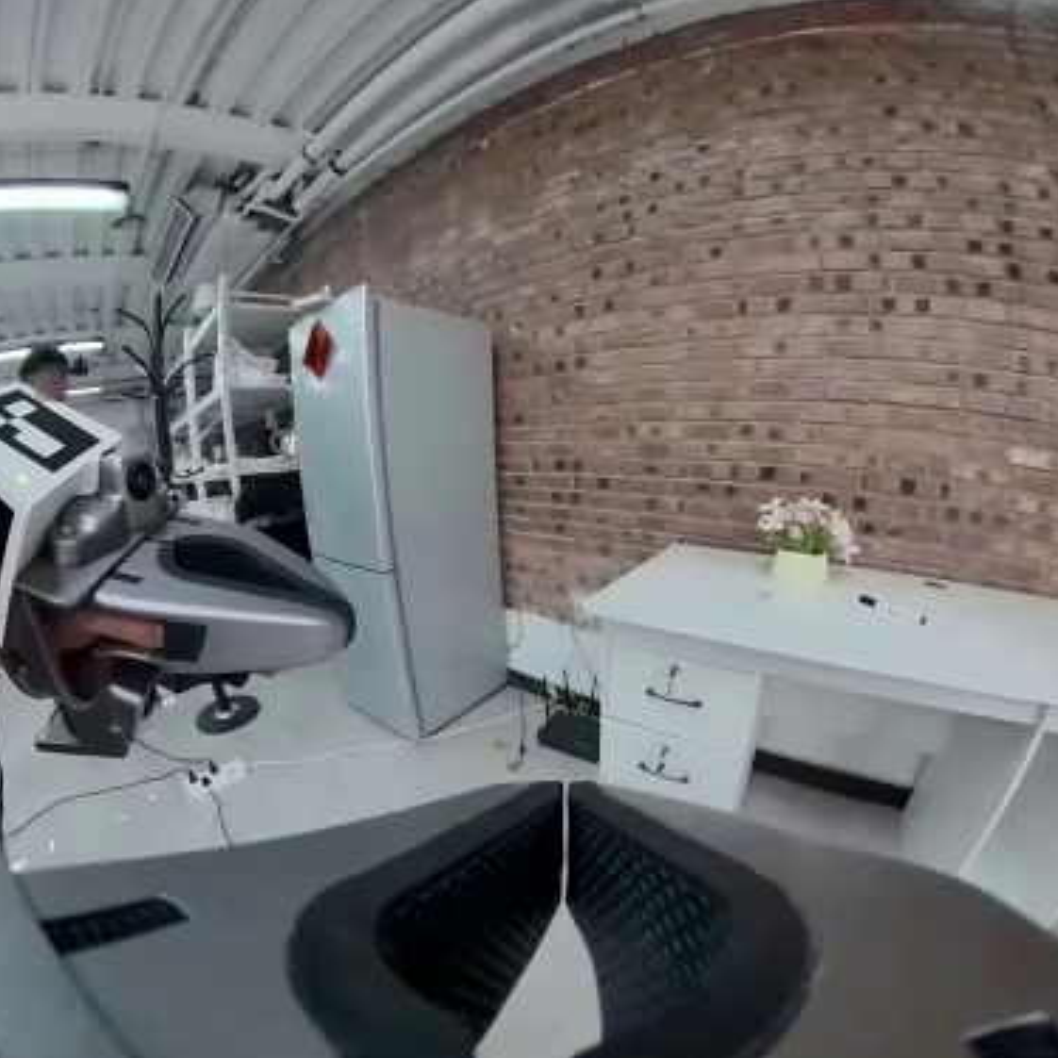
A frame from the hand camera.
(1) What is the real-world size of the drawer at <660, 694> at its longest, in metres? Digits only.
Solution: 0.313
(2) How far is it from the drawer at <660, 694> over to the flower pot at <796, 572>, in metres? Digits only.
Solution: 0.428
(3) Camera distance of the drawer at <660, 694>, in metres? Digits only.
Solution: 0.880
(4) How far from the camera would you say the flower pot is, in metres? Digits only.
Solution: 0.929
